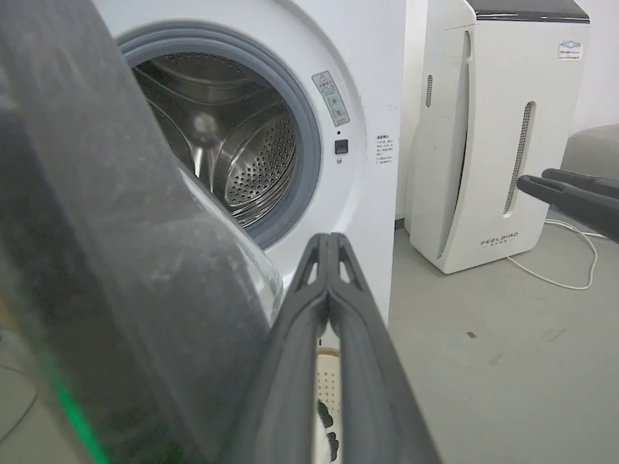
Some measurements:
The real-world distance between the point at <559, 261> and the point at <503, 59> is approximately 0.675 m.
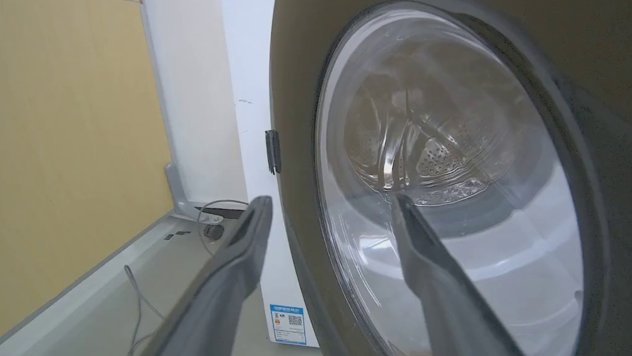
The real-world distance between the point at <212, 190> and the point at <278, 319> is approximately 0.680 m.
